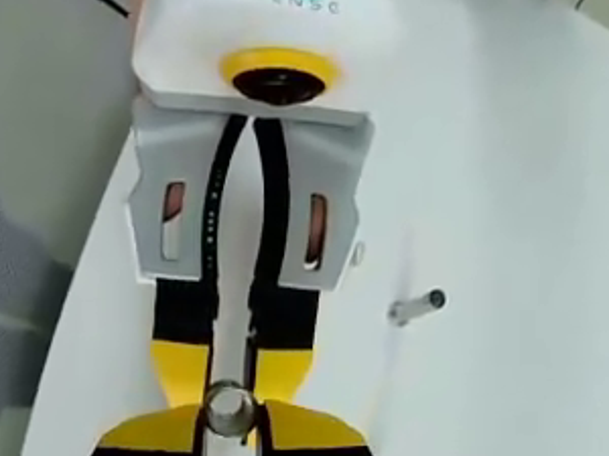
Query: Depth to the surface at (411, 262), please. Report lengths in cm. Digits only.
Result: 29.9
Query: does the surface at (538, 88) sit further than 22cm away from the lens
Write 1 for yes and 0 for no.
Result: 1
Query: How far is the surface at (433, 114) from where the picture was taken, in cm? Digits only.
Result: 34.9
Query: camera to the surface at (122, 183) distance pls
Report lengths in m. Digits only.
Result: 0.280
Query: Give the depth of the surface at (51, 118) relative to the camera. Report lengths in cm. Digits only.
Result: 24.6
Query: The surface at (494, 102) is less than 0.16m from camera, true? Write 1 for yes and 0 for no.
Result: 0
